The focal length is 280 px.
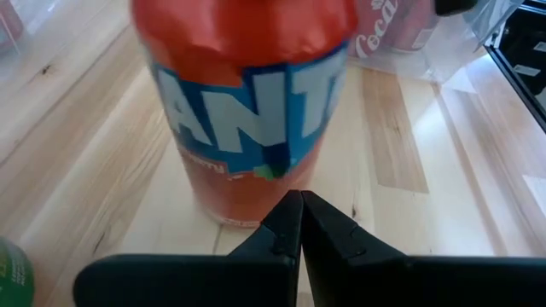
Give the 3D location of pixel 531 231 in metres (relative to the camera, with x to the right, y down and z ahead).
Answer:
(0.172, 0.051, 0.184)

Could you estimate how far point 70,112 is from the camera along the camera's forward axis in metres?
0.177

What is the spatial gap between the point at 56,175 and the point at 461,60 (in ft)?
1.125

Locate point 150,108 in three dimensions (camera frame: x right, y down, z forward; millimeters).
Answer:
(-87, -33, 192)

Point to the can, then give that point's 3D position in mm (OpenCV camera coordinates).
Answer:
(247, 101), at (-7, -13, 68)

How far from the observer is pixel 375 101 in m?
0.243

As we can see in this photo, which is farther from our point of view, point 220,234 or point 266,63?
point 220,234

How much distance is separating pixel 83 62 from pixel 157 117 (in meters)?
0.081

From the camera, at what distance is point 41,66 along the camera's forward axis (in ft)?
0.648

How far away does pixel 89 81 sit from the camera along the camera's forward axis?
0.646 feet

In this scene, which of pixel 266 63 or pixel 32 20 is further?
pixel 32 20

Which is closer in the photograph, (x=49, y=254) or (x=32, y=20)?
(x=49, y=254)

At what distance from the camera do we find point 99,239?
0.134 meters

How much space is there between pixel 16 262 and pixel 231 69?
4.52 inches

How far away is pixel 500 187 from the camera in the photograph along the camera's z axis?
20.5 centimetres

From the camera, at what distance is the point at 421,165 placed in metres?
0.205

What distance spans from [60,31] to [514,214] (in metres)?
0.374

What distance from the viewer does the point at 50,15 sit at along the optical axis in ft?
0.773
